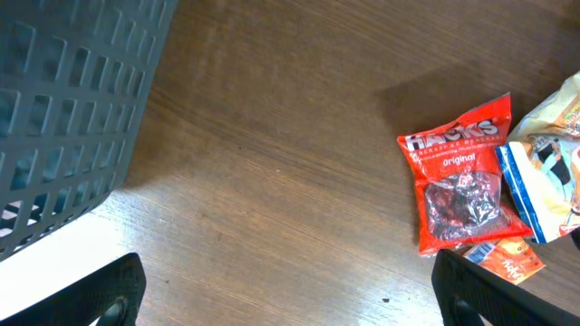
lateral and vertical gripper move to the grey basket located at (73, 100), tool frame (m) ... left: 0.158, up: 0.020
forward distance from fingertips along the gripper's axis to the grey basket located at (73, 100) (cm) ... 14.0
